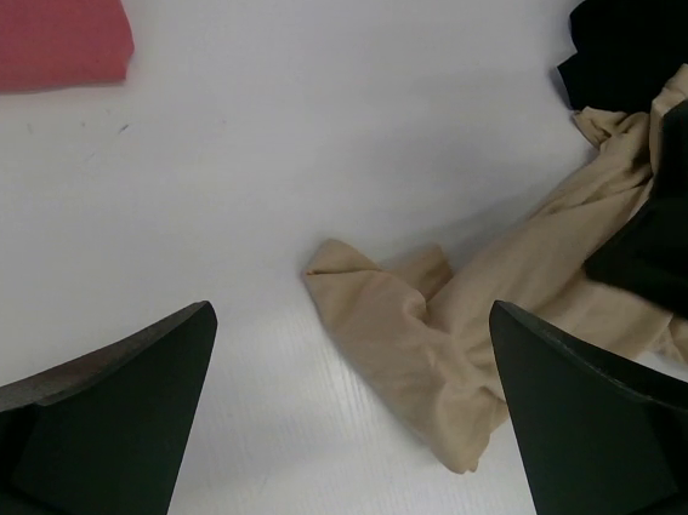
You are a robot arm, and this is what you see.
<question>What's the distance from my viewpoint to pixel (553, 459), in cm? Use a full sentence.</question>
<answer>In camera coordinates, pixel (553, 459) has a depth of 10.3 cm.</answer>
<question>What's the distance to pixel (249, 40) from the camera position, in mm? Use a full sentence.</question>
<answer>The z-distance from the camera to pixel (249, 40) is 398 mm.</answer>
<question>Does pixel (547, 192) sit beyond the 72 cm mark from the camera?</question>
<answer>no</answer>
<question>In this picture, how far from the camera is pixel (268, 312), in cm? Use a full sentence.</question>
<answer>Measured from the camera, pixel (268, 312) is 34.8 cm away.</answer>
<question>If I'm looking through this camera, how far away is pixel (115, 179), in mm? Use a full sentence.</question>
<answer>From the viewpoint of this photo, pixel (115, 179) is 352 mm away.</answer>
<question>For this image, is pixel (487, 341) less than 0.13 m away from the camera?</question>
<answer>no</answer>
